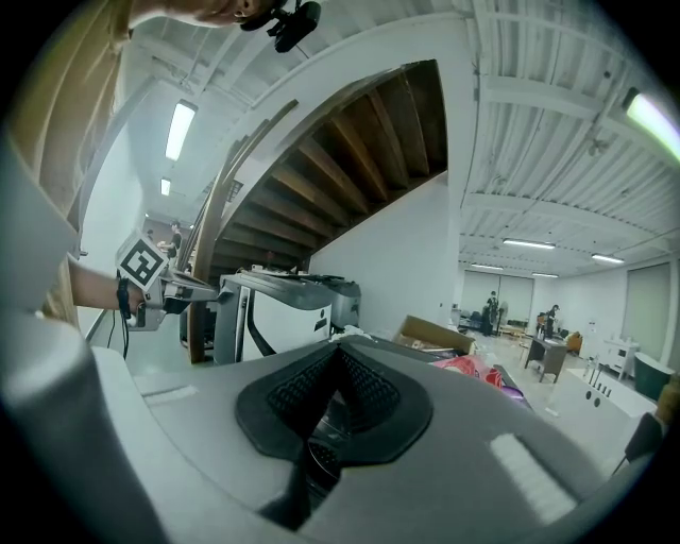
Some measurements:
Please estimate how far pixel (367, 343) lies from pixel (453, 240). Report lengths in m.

1.683 metres

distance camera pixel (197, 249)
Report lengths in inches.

46.3 inches

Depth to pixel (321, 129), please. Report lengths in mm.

883 millimetres

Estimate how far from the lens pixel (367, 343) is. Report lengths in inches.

28.6 inches

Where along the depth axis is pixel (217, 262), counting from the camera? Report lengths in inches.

62.4 inches

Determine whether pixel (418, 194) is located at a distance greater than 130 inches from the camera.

no

